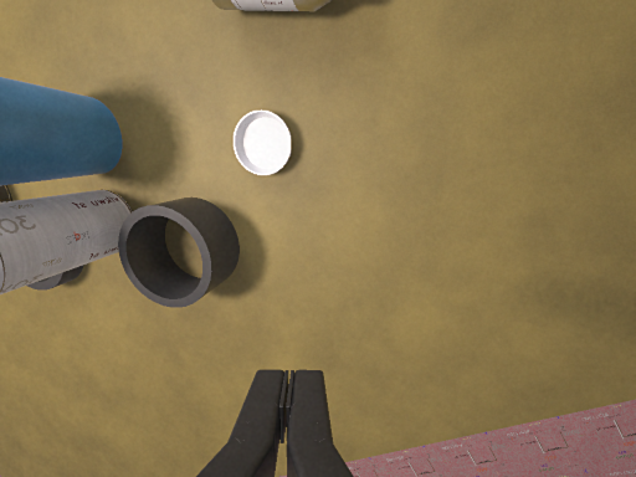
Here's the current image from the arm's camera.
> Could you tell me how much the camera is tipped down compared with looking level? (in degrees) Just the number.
69
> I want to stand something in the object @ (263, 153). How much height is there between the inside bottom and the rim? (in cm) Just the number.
1
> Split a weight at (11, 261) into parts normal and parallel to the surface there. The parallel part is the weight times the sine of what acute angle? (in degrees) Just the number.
90
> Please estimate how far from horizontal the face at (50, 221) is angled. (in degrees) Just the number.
90
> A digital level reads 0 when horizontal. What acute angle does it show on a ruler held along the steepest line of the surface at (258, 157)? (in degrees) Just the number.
1
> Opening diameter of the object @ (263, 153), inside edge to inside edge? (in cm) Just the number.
5
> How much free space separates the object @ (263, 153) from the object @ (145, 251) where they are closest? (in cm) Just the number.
5
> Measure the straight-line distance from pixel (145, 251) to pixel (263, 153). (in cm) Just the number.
15
